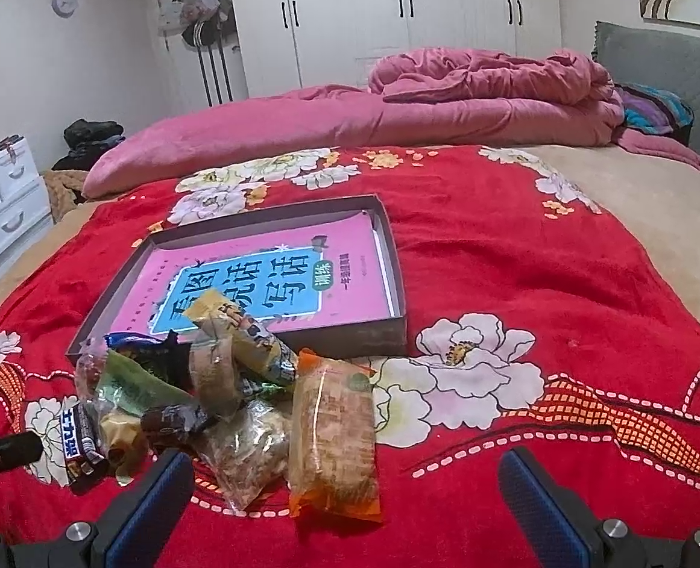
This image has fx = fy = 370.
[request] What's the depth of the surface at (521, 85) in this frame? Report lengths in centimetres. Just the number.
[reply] 80.5
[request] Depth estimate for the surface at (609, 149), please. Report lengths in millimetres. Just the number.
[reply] 872
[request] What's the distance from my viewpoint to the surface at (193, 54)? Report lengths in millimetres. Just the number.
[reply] 2743
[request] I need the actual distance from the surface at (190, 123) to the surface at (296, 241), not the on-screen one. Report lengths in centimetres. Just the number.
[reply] 62.1
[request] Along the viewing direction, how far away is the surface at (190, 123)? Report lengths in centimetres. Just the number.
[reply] 80.2
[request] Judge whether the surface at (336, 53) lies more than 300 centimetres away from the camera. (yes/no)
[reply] No
